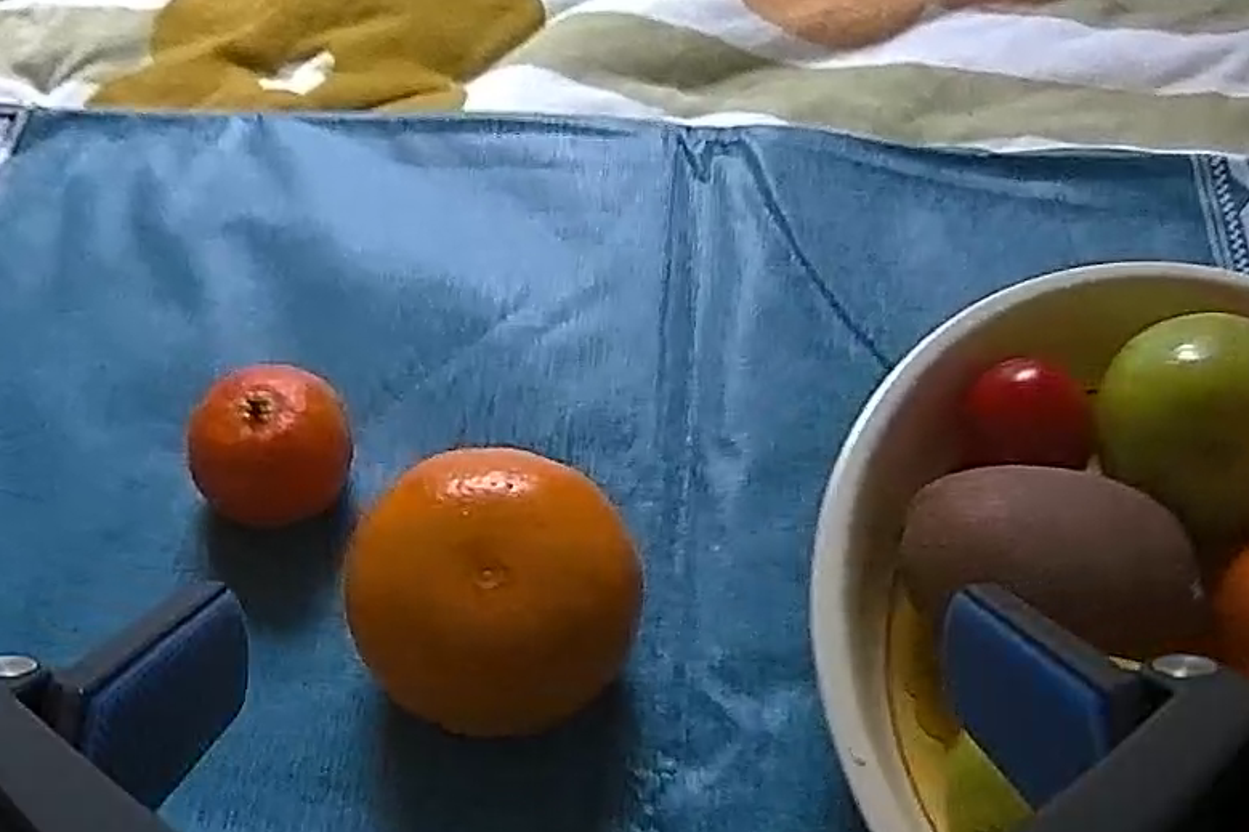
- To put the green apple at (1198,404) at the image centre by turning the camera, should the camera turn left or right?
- Right.
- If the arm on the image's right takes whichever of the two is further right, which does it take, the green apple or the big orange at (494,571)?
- The green apple.
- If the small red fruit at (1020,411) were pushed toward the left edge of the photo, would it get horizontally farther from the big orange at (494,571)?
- No.
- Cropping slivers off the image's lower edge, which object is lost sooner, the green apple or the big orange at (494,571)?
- The big orange.
